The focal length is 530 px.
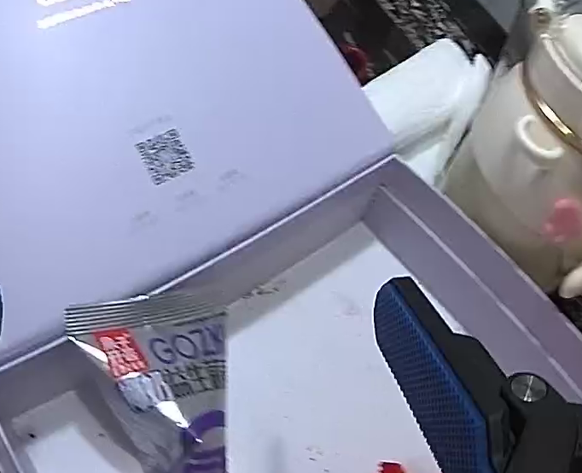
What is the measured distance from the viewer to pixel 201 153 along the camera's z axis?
210 mm

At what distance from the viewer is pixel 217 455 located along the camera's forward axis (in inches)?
6.63

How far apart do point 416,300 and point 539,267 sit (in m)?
0.149

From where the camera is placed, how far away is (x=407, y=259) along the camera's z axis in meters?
0.286

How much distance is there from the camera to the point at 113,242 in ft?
0.611

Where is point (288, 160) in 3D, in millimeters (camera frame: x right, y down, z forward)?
(-1, -33, 228)

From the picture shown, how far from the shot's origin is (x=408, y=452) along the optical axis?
0.758 ft

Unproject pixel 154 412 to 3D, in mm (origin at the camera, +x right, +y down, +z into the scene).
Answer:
(-43, 61, 166)

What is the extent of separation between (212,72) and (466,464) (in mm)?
191

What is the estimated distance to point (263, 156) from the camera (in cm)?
22.2

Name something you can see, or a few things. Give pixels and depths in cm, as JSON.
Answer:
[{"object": "lilac box", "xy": [503, 271], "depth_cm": 23.8}]

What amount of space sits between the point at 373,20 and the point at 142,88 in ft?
0.979

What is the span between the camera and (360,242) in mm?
291

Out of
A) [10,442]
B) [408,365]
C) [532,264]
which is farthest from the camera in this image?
[532,264]

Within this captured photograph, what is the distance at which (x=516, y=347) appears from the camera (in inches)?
9.84

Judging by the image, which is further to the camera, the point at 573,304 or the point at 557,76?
the point at 573,304

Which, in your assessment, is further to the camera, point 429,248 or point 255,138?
point 429,248

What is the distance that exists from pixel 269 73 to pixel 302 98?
19mm
